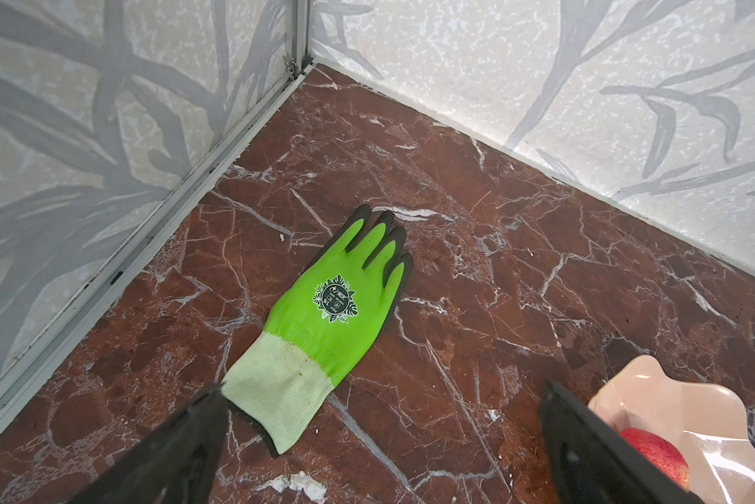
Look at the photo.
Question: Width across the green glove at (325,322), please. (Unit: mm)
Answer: 94 mm

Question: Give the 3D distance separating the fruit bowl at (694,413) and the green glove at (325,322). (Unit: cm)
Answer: 39.1 cm

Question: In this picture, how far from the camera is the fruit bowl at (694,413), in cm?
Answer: 33.2 cm

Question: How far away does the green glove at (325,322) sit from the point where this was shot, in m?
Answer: 0.314 m

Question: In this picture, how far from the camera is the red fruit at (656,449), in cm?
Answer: 29.1 cm

